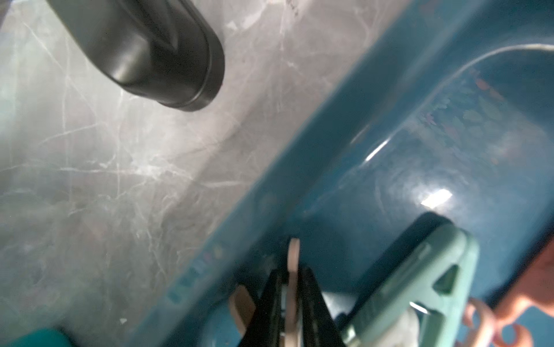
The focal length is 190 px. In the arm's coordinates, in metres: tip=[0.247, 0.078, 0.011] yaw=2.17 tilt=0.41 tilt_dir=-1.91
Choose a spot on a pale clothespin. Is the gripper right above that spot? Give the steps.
Pale clothespin: at (293, 249)
Going straight down, the gripper lands at: (288, 278)
Gap right in the image ≈ 0.003 m
Gap up in the image ≈ 0.017 m
Image right, in the arm's axes = (cos(yaw), sin(yaw)) = (cos(2.17), sin(2.17)) = (-0.564, 0.826)
Image up, in the arm's axes = (-sin(yaw), cos(yaw)) = (-0.826, -0.564)
Move = gap right · image right + gap up · image up = 0.003 · (-0.564, 0.826) + 0.017 · (-0.826, -0.564) = (-0.016, -0.007) m
Goal = tip + move = (0.247, 0.078) + (-0.016, -0.007) = (0.231, 0.071) m
Distance to move = √((-0.016)² + (-0.007)²) = 0.017 m
Lined up (within 0.02 m)? 0.017 < 0.02, so yes
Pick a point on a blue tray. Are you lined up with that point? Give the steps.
Blue tray: at (375, 135)
Going straight down, the gripper lands at: (288, 278)
Gap right in the image ≈ 0.035 m
Gap up in the image ≈ 0.066 m
Image right, in the arm's axes = (cos(yaw), sin(yaw)) = (cos(2.17), sin(2.17)) = (-0.564, 0.826)
Image up, in the arm's axes = (-sin(yaw), cos(yaw)) = (-0.826, -0.564)
Move = gap right · image right + gap up · image up = 0.035 · (-0.564, 0.826) + 0.066 · (-0.826, -0.564) = (-0.074, -0.008) m
Goal = tip + move = (0.247, 0.078) + (-0.074, -0.008) = (0.173, 0.070) m
Distance to move = √((-0.074)² + (-0.008)²) = 0.074 m
Lined up (within 0.02 m)? 0.074 ≥ 0.02, so no
